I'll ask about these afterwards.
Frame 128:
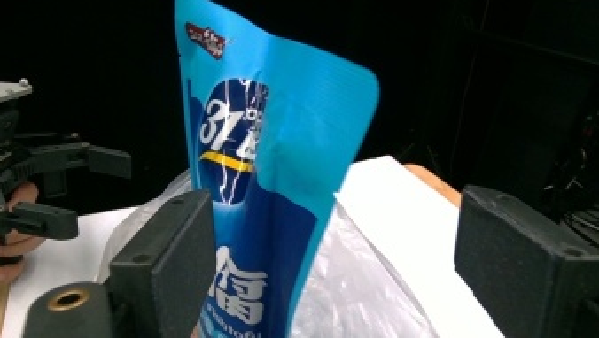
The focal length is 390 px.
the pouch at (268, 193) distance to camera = 6.1 inches
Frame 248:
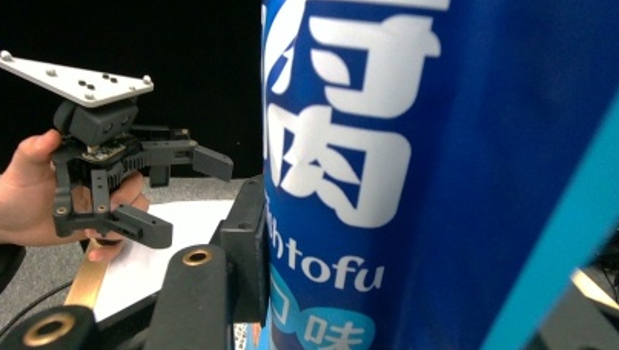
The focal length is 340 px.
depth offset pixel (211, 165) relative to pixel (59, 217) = 4.0 inches
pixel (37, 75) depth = 9.3 inches
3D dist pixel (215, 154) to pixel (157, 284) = 5.4 inches
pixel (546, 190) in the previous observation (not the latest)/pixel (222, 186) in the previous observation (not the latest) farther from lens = Pixel (546, 190) in the previous observation (not the latest)
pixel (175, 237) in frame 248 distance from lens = 14.5 inches
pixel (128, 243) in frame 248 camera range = 14.0 inches
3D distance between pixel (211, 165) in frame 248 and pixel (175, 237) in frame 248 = 4.4 inches
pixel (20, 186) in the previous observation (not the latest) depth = 12.7 inches
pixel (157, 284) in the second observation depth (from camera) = 12.6 inches
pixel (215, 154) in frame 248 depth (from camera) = 12.5 inches
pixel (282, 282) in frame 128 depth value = 6.4 inches
